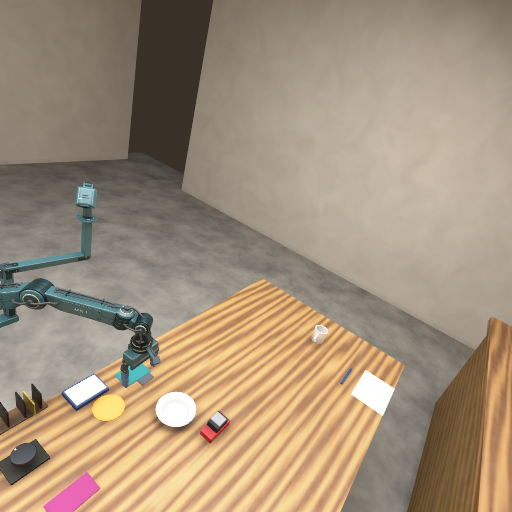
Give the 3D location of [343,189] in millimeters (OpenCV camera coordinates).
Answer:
(1013, -770, 4027)

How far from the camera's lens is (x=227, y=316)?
1904mm

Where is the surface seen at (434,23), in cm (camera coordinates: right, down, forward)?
(161.9, -210.9, 315.7)

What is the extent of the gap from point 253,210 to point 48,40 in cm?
331.8

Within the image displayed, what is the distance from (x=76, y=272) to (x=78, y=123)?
311.1cm

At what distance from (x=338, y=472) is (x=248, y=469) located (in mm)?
346

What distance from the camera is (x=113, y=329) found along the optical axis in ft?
8.58

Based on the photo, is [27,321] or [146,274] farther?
[146,274]

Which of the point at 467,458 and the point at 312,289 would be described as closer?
the point at 467,458

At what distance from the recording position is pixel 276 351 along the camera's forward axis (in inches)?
69.51

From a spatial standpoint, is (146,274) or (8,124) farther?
(8,124)

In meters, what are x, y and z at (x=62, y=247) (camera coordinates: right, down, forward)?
(-1.859, -0.082, 3.344)

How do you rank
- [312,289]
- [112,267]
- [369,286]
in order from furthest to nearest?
[369,286] → [312,289] → [112,267]

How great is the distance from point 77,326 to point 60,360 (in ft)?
1.08

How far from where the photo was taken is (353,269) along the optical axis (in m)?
4.21

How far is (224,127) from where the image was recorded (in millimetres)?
4732

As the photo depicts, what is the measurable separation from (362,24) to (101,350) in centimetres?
381.5

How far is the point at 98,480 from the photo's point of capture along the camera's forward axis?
106.6cm

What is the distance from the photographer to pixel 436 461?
1996 mm

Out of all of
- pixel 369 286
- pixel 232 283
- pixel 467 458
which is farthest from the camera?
pixel 369 286

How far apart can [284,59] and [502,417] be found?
3.95m

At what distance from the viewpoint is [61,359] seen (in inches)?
89.53

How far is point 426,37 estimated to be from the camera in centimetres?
321.7
